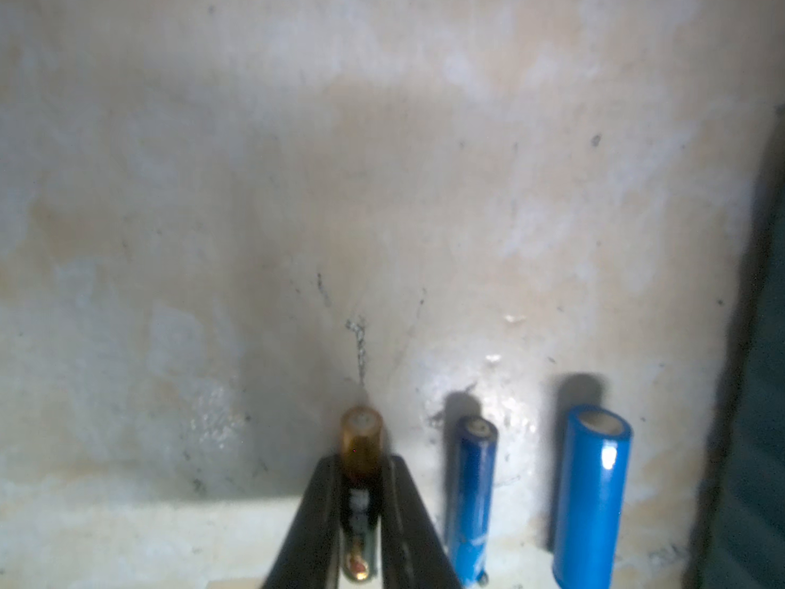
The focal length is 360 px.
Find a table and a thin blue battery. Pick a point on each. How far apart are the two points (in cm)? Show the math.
Table: pixel (148, 199), depth: about 7.8 cm
Thin blue battery: pixel (472, 476), depth: about 8.8 cm
Offset across the image: about 9.6 cm
Depth offset = 8.8 - 7.8 = 1.0 cm
Straight-line distance = sqrt(offset across the image^2 + depth offset^2) = sqrt(9.6^2 + 1.0^2) = 9.7 cm
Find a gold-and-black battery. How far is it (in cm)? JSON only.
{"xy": [362, 440], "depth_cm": 8.4}
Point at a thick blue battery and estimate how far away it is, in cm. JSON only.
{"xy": [591, 492], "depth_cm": 8.8}
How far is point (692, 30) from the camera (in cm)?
7.8
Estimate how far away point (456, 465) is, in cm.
9.2
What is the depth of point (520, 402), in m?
0.09
